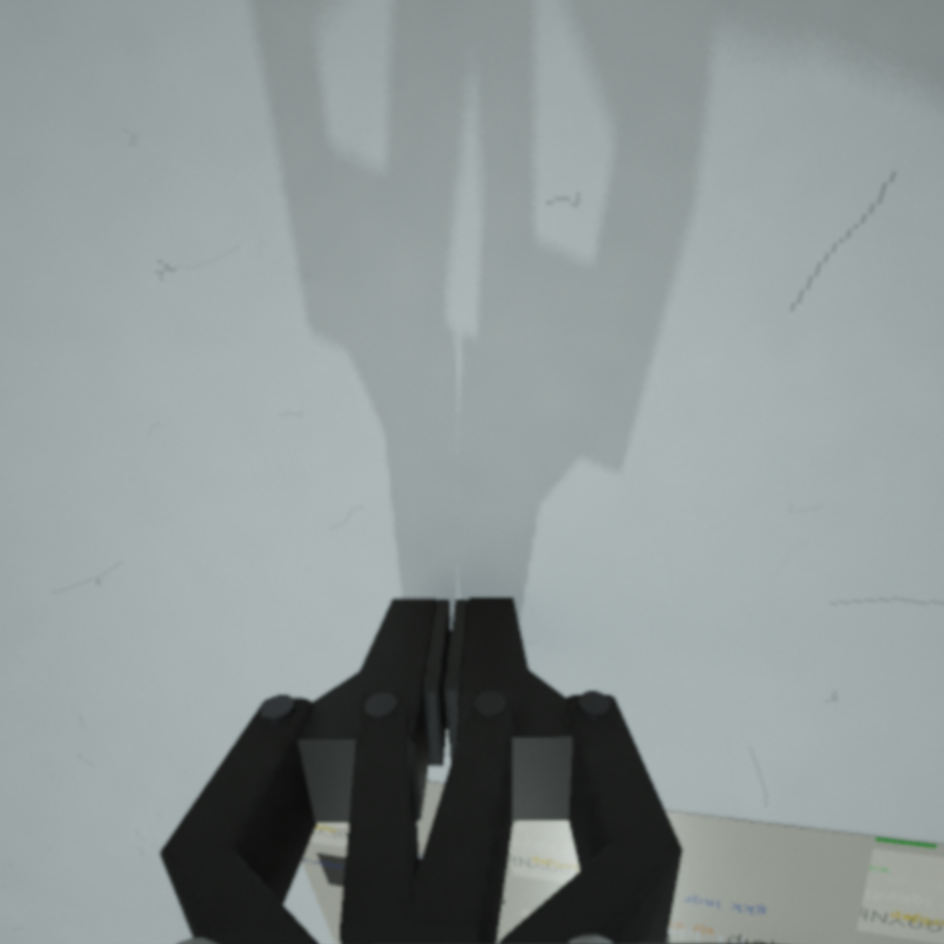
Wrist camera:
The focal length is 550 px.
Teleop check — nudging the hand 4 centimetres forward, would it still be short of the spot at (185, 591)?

no

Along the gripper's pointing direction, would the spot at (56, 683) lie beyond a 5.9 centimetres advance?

no

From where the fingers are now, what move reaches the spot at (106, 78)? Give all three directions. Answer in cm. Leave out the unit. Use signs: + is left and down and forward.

(5, -10, 1)

